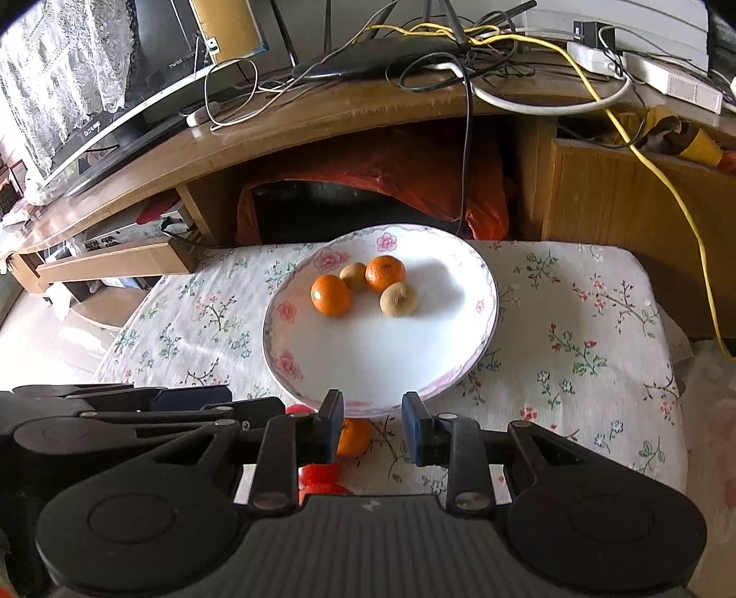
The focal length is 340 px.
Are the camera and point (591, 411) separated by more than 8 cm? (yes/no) yes
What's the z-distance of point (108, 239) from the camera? 46.9 cm
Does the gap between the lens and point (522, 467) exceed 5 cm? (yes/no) yes
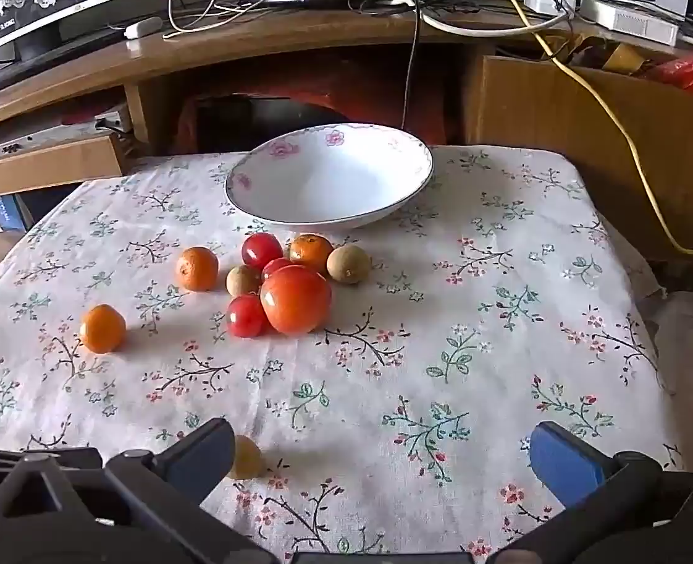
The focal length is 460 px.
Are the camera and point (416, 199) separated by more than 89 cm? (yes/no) no
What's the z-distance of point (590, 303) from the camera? 28.2 cm
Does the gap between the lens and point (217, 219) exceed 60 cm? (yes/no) no
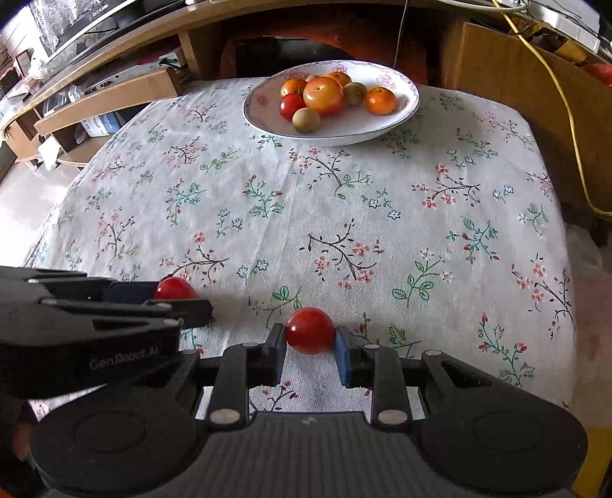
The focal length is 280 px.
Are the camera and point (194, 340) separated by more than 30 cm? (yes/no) no
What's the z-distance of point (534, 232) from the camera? 17.5 cm
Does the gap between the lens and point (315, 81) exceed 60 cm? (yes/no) no
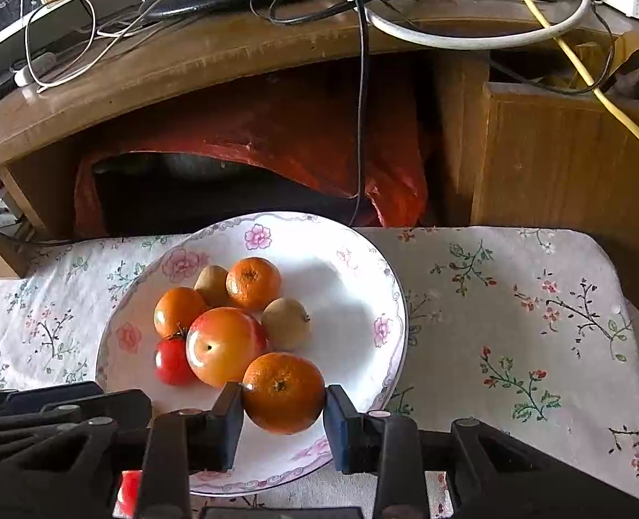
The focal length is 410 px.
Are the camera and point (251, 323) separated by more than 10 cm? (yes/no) yes
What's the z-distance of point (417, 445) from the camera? 8.0 cm
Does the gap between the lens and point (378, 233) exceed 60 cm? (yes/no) no
